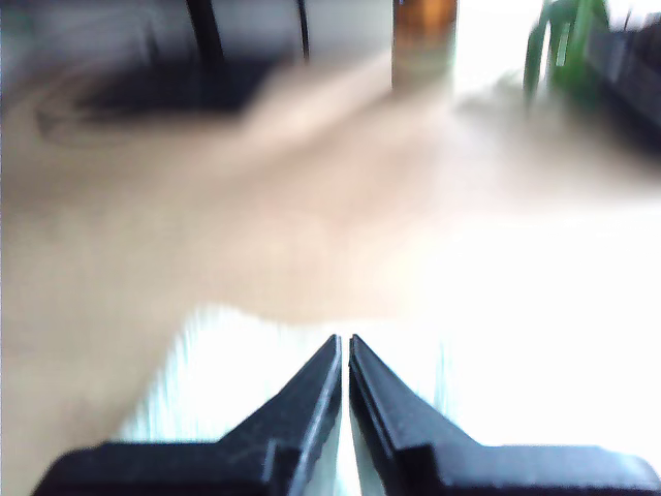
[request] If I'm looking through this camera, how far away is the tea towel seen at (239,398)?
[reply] 0.213 m
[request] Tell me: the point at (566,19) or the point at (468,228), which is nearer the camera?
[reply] the point at (468,228)
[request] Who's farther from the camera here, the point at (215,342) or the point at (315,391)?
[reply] the point at (215,342)
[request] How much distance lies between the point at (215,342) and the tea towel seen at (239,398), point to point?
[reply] 0.037 m
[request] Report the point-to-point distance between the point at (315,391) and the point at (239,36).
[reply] 0.521 m
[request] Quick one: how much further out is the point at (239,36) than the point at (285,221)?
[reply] 0.218 m
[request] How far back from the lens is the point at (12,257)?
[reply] 0.307 m
